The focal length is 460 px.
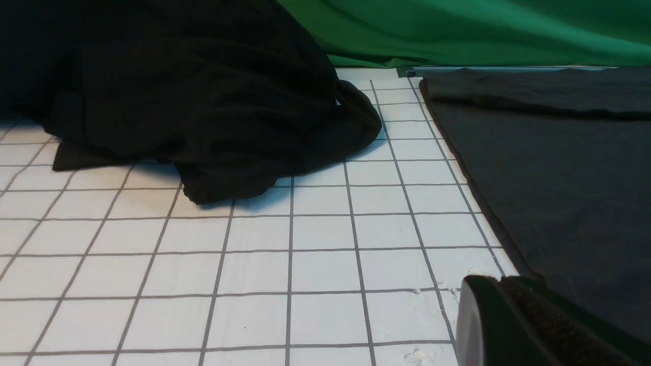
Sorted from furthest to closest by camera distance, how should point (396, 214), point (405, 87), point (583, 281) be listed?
point (405, 87) > point (396, 214) > point (583, 281)

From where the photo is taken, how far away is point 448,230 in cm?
34.7

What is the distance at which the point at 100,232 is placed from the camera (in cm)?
33.7

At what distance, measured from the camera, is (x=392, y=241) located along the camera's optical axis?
13.19 inches

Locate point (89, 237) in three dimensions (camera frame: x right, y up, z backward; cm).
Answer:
(-17.1, -3.5, -33.3)

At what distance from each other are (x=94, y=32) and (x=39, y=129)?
0.127 metres

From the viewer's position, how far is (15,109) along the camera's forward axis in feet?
1.461

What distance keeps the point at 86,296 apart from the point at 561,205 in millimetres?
352

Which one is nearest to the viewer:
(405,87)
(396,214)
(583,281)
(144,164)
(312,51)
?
(583,281)

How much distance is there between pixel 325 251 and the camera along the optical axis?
1.067 feet

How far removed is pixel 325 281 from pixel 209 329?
0.078m

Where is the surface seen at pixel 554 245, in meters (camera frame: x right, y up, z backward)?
(0.163, -0.041, -0.332)

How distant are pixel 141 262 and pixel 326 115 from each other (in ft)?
0.725

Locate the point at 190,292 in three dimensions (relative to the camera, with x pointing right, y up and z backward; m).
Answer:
(-0.086, -0.066, -0.292)

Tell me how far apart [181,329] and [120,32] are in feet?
0.900

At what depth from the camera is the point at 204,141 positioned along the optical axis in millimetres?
335

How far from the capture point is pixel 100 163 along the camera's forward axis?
0.406 meters

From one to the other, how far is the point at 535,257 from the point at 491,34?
1.253ft

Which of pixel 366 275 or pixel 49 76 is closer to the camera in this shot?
pixel 366 275

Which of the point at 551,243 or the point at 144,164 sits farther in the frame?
the point at 144,164

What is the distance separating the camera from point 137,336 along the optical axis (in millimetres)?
265

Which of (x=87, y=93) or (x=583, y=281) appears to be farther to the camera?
(x=87, y=93)

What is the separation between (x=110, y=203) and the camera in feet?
1.199
